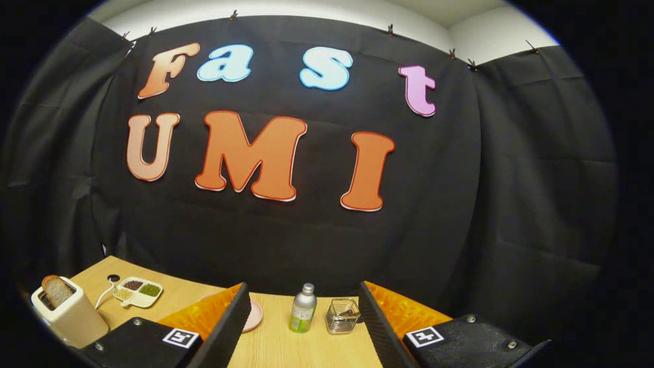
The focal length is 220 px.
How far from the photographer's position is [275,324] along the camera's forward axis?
0.46 meters

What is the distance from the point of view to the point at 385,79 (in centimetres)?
76.1

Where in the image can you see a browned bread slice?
(56, 290)

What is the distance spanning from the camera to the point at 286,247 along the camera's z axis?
70.7cm

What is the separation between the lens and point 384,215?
2.456ft

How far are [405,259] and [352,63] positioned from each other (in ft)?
3.00

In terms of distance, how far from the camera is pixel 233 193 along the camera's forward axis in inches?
26.86

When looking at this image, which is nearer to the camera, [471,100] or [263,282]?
[263,282]

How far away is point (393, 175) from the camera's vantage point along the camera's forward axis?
75.3 cm

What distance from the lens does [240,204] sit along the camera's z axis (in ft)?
2.25

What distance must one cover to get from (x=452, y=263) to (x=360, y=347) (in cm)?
62.7

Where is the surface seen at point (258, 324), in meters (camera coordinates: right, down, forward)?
(-0.169, 0.416, 0.426)

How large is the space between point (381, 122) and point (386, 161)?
0.554 ft

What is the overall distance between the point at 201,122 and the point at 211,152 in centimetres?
14.5

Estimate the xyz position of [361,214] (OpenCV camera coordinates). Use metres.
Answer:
(0.122, 0.119, 0.736)

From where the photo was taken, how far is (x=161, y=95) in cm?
63.7

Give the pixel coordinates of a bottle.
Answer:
(303,308)

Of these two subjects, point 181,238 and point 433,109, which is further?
point 433,109

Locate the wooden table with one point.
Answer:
(314,367)

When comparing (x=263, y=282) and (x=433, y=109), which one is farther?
(x=433, y=109)
